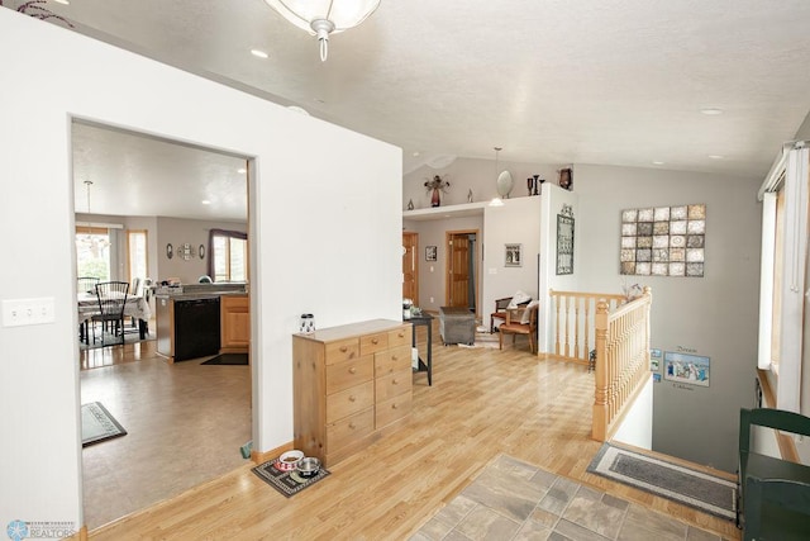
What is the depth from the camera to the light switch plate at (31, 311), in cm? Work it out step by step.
Opposite edges: (1, 313), (55, 310)
True size parallel to the image plane ≈ 24.1 cm
Apparent size = √((55 − 1)² + (313 − 310)²) = 54 px
Focal length ≈ 380 px
Distance from the camera = focal length × true size / apparent size = 380 × 24.1 / 54 = 169.6 cm
